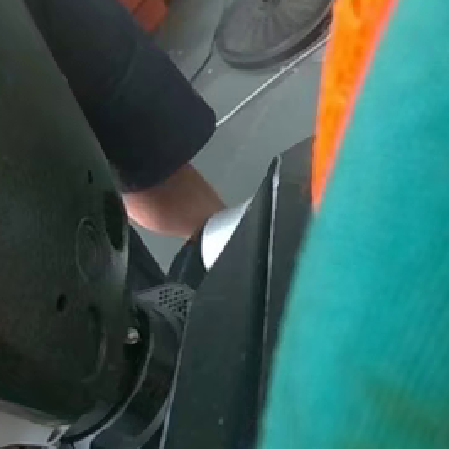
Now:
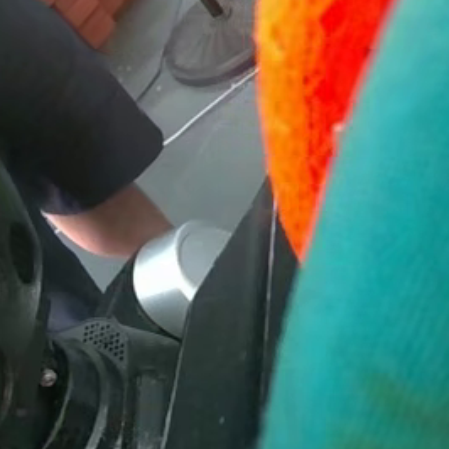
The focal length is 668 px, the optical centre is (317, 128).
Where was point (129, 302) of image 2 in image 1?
[197, 271]
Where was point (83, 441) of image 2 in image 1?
[164, 394]
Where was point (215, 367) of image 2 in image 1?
on the gripper
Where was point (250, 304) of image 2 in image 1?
on the gripper
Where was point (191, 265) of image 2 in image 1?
hidden
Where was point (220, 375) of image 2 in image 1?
on the gripper
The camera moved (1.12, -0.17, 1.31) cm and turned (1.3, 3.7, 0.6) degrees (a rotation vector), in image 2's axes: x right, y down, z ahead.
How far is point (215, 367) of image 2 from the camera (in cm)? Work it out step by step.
Match in image 1: it moves with the camera, so can't triangulate
Estimated depth ≈ 7.2 cm
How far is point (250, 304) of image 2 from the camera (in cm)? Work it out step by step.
Match in image 1: it moves with the camera, so can't triangulate
Estimated depth ≈ 7.3 cm
